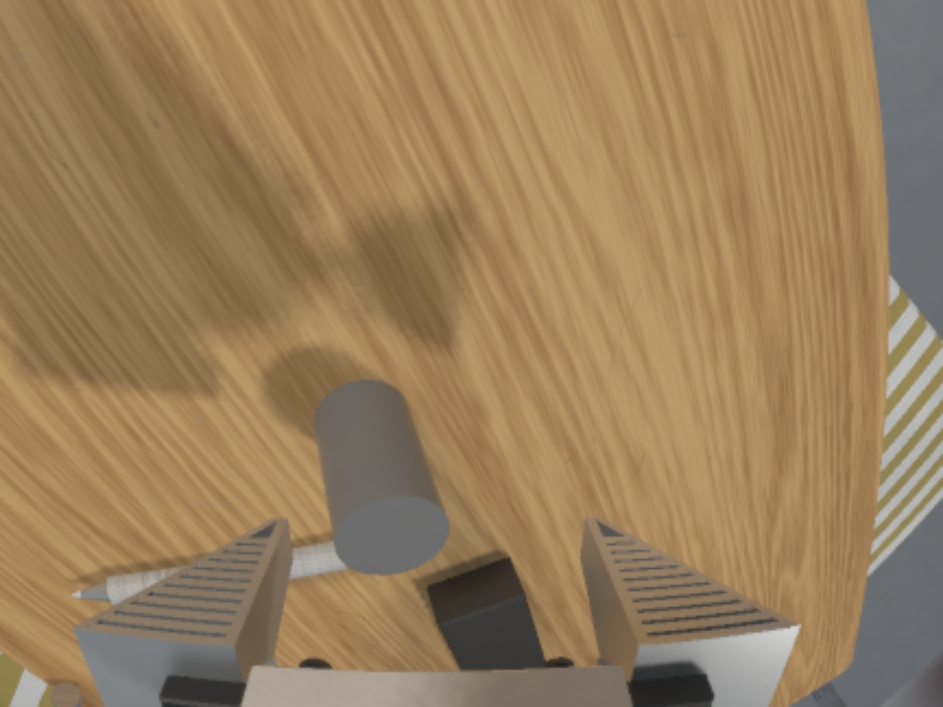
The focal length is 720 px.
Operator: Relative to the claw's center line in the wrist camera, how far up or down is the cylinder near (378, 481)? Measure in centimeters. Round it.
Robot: Up by 1 centimeter.
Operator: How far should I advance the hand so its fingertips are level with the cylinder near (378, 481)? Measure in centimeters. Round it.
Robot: 1 centimeter.
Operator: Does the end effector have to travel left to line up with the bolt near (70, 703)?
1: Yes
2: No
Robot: 1
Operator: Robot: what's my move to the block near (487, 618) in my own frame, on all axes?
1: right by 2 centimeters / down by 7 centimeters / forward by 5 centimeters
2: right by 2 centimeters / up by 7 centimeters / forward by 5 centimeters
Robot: 1
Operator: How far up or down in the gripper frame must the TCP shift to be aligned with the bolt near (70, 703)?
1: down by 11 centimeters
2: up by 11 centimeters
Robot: 1
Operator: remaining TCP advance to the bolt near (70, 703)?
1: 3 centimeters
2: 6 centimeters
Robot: 1
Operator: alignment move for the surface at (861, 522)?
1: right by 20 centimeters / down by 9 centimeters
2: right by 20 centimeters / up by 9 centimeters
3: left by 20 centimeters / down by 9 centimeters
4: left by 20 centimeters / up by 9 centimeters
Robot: 1
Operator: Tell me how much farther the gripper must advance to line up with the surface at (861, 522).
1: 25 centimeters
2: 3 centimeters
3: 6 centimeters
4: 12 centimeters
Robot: 4
